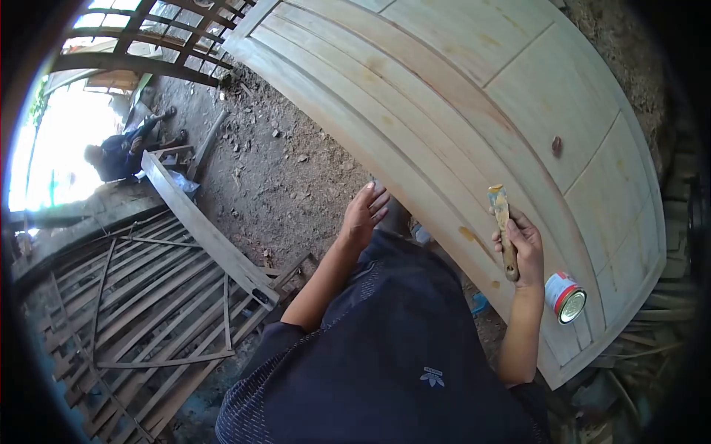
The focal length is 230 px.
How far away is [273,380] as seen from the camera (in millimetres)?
183

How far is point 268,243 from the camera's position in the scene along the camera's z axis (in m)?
1.654

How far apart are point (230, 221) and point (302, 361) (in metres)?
1.841

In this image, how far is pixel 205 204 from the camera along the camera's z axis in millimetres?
1848

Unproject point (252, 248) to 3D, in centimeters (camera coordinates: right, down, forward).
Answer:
(-87.8, 15.8, 172.4)

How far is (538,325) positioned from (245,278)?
1.317m

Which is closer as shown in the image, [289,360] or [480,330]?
[289,360]

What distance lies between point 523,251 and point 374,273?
276 millimetres

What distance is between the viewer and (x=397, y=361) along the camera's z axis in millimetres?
221

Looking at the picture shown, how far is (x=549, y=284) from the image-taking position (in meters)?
0.434

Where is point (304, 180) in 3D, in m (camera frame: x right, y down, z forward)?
(-0.357, -0.322, 1.449)

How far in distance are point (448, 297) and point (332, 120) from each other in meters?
0.453

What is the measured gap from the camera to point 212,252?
3.912 feet

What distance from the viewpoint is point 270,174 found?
1.507 metres

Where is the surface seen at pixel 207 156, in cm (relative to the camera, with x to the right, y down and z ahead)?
(-133.4, -63.7, 161.2)

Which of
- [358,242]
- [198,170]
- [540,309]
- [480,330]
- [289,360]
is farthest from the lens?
[198,170]

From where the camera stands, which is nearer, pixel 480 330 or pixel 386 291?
pixel 386 291

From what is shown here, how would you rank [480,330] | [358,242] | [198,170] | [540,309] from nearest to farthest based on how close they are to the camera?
[540,309]
[358,242]
[480,330]
[198,170]

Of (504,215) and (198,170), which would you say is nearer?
(504,215)

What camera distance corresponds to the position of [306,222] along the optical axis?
1.536m

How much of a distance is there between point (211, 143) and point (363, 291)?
1950 millimetres

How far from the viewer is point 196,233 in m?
1.178

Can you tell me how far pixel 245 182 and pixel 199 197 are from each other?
69.5 centimetres
